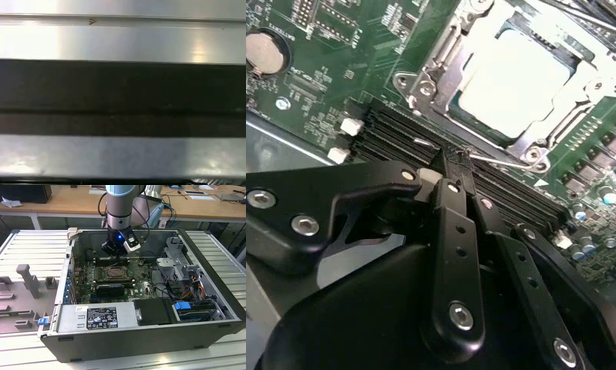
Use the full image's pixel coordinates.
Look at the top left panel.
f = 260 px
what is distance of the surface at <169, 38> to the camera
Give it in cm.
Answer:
approximately 23.2 centimetres
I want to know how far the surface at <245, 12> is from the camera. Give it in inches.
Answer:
approximately 9.4 inches
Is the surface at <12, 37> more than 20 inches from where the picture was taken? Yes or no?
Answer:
no
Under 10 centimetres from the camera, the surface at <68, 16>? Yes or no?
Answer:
no
